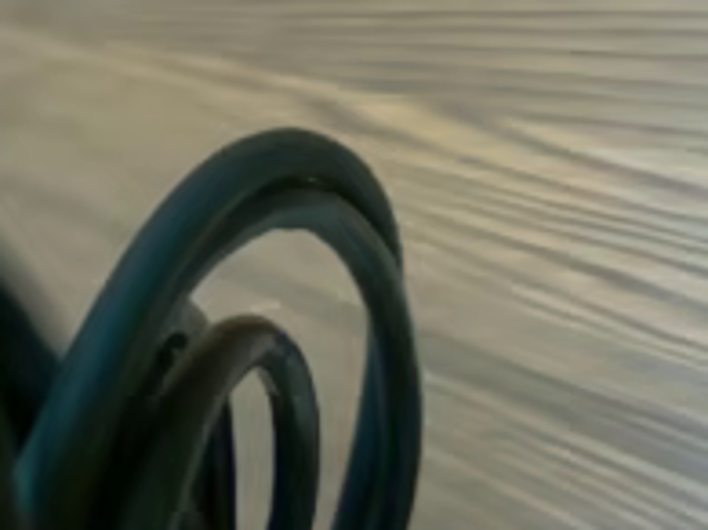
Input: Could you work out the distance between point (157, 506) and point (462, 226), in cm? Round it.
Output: Roughly 32cm
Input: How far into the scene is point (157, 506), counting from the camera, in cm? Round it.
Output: Roughly 8cm
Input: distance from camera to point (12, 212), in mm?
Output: Roughly 520mm
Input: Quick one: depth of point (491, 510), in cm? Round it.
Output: Roughly 36cm
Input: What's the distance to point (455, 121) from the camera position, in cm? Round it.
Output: Roughly 41cm
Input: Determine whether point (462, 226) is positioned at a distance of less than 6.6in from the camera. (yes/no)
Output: No
